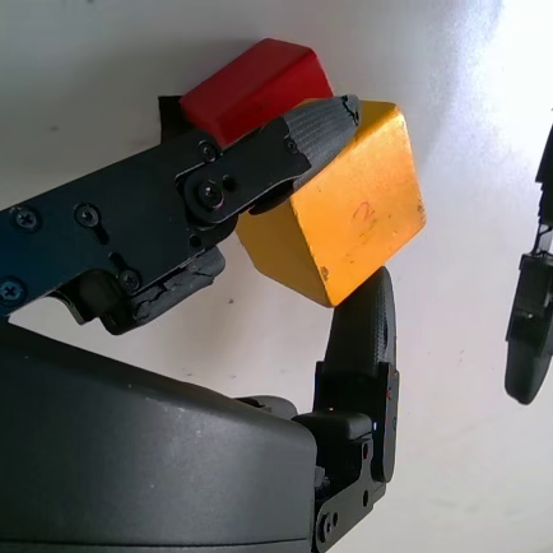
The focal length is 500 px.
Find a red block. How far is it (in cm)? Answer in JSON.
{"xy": [252, 86], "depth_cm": 18.5}
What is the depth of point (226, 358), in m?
0.31
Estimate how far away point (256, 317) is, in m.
0.30
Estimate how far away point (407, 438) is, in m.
0.41
